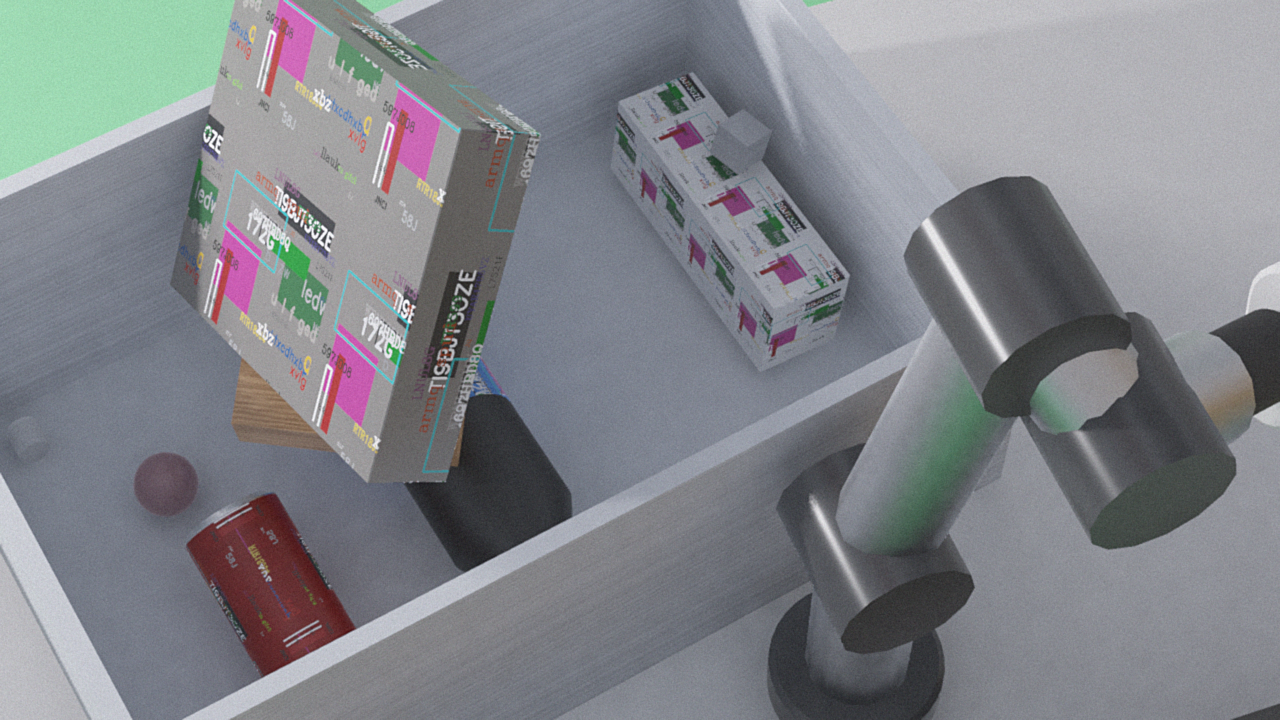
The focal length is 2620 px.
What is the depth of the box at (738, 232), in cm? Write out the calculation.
Actual size ≈ 21.8 cm
Edge pixels: (637, 94), (820, 344)
Apparent size = sqrt((820 - 637)^2 + (344 - 94)^2) = 310 px
Distance = focal length * actual size / apparent size = 2620 * 21.8 / 310 = 184.2 cm
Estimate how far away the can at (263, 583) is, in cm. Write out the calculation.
Actual size ≈ 6.5 cm
Edge pixels: (221, 608), (312, 555)
Apparent size = sqrt((312 - 221)^2 + (608 - 555)^2) = 105 px
Distance = focal length * actual size / apparent size = 2620 * 6.5 / 105 = 162.2 cm
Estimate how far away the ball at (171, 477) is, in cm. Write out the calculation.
Actual size ≈ 4.1 cm
Edge pixels: (143, 507), (188, 461)
Apparent size = sqrt((188 - 143)^2 + (507 - 461)^2) = 64 px
Distance = focal length * actual size / apparent size = 2620 * 4.1 / 64 = 167.8 cm
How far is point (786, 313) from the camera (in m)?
1.747
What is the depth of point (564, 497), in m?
1.674
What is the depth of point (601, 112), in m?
1.893
